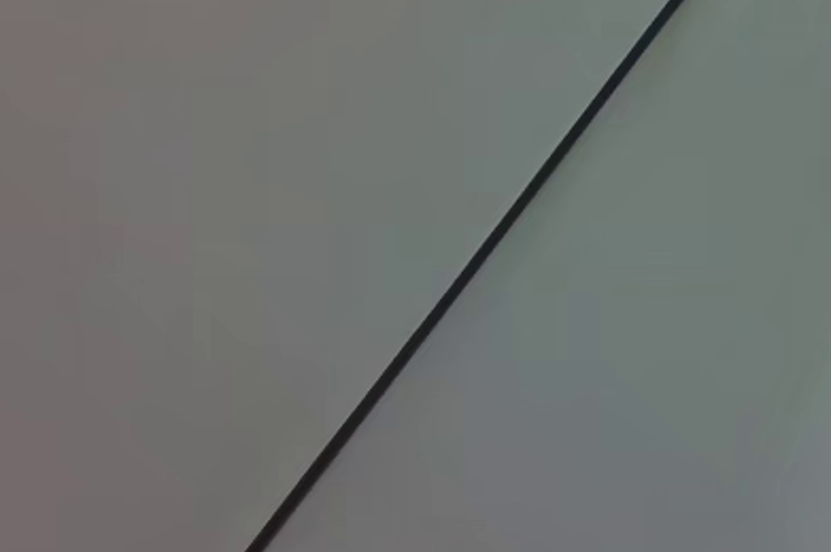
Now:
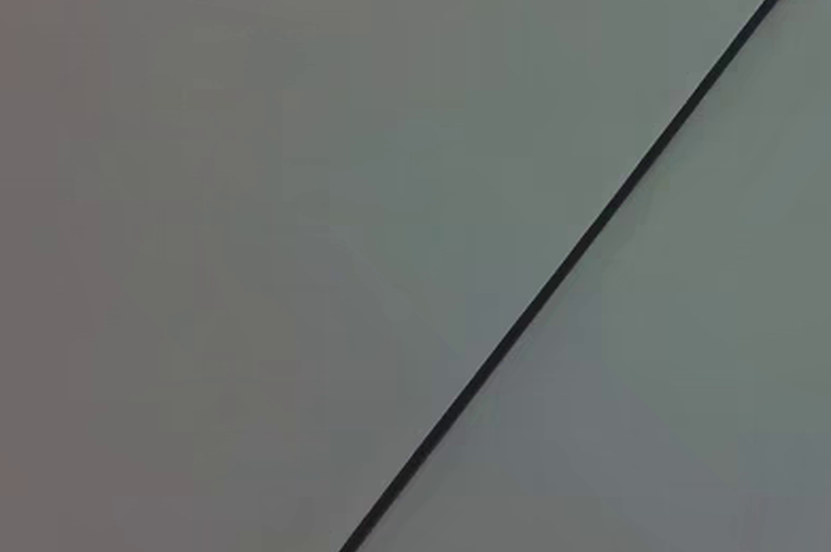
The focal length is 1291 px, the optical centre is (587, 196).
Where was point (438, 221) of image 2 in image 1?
[322, 236]
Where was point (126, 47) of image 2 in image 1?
out of view
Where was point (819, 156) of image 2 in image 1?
[724, 163]
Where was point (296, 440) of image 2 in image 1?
[164, 475]
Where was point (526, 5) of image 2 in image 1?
[415, 6]
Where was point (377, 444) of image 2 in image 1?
[254, 477]
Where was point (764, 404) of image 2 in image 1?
[669, 422]
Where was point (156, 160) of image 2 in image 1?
[6, 173]
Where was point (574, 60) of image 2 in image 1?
[468, 64]
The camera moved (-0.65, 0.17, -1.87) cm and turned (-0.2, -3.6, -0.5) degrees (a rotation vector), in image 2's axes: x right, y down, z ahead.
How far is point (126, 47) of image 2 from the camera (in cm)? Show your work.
In image 1: out of view, so can't triangulate
Depth: about 34.5 cm
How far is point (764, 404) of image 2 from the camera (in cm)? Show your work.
In image 1: (669, 422)
Lens distortion: small
With the camera's turn undone = (669, 422) rotated by (0.2, 3.6, 0.5) degrees = (749, 420)
Parallax in y = 420 - 404 = 16 px
Pixels from centre = 420 - 196 = 224 px
Depth = (focal length * move down - pixels from centre * move ahead) / parallax = (1291 * 0.17 - 224 * (-1.87)) / 16 = (219.47 - (-418.88)) / 16 = 638.35 / 16 = 39.9 cm
